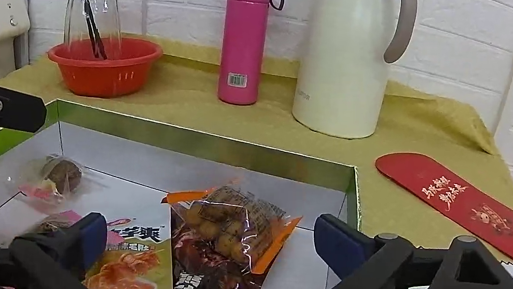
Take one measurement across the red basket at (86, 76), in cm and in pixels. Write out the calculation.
Physical span ≈ 14.1 cm
Edge pixels: (60, 71), (151, 65)
Span in pixels = √((151 − 60)² + (71 − 65)²) = 91 px
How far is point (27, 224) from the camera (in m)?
0.263
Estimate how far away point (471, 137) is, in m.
0.476
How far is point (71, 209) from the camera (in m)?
0.284
